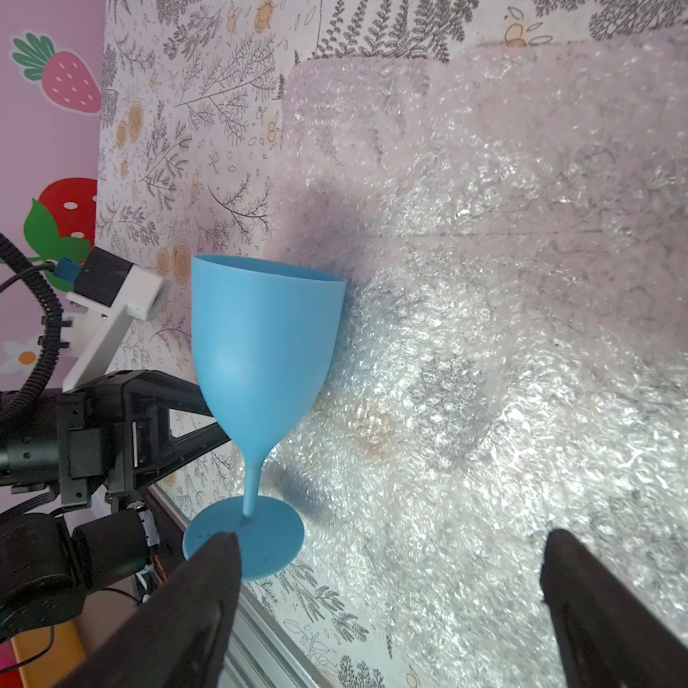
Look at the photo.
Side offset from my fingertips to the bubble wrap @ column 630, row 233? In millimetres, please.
96 mm right.
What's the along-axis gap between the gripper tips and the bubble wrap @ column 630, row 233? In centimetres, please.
The bubble wrap @ column 630, row 233: 9.5 cm.
